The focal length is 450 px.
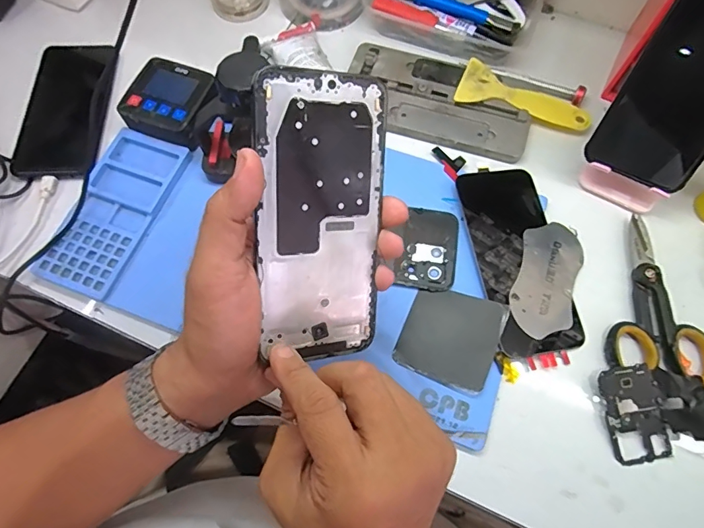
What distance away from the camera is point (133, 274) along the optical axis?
0.377m

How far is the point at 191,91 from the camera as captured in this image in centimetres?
40.9

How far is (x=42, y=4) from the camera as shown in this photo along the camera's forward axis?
501 mm

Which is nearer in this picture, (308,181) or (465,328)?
(308,181)

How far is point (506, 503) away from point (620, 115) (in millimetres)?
303

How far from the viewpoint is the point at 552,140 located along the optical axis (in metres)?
0.414

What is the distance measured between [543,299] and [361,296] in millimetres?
171

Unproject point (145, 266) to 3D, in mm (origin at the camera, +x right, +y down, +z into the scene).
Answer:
(-174, 2, 382)

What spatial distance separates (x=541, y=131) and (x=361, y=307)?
0.263 m

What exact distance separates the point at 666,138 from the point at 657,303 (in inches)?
5.03

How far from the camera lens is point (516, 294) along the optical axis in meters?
0.360

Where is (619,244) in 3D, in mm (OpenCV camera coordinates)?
(223, -16, 379)

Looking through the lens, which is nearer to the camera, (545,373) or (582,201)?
(545,373)

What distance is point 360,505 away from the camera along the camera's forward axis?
19.8 centimetres

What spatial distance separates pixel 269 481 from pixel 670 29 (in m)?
0.392

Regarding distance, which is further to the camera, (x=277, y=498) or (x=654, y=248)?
(x=654, y=248)

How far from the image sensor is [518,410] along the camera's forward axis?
34.1 centimetres

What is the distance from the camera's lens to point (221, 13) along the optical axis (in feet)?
1.585

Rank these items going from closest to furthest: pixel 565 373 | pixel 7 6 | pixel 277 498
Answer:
1. pixel 277 498
2. pixel 565 373
3. pixel 7 6

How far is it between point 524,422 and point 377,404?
0.170 m

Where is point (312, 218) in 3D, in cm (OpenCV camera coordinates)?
(-2.2, -2.5, 24.8)

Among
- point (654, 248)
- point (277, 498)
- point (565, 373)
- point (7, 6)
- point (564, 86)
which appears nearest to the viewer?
point (277, 498)

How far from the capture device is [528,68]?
0.453 m
